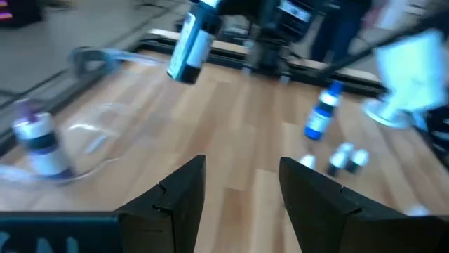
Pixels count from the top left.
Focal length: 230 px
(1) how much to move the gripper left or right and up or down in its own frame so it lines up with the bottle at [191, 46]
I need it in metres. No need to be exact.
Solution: Go 0.05 m left and 0.06 m up.
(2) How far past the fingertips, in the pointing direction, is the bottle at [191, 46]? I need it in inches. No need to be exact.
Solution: 7 in ahead.
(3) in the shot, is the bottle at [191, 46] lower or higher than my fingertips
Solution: The bottle at [191, 46] is higher in the shot.
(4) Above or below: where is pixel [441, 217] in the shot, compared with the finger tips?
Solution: Pixel [441, 217] appears below the finger tips in the shot.
